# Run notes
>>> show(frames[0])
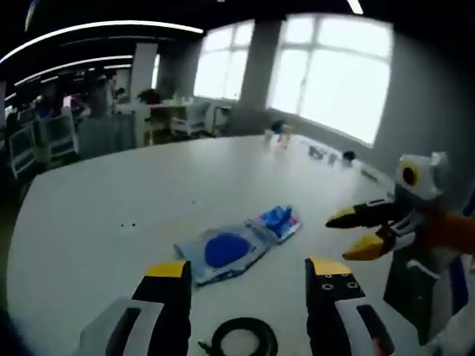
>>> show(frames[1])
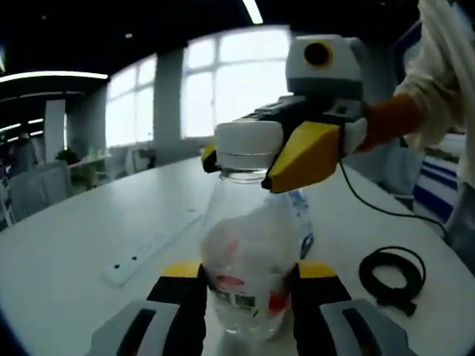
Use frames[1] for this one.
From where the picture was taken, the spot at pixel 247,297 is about 8.0cm away.
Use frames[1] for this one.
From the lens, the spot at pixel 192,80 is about 246.9cm away.
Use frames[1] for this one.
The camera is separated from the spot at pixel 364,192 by 50.8cm.
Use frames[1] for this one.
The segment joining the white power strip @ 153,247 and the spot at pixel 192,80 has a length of 281.8cm.
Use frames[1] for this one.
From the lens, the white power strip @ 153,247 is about 26.2cm away.
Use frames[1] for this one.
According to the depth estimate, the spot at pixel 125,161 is 242.3cm from the camera.
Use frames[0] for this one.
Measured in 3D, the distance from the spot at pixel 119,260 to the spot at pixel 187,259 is 16.3cm.
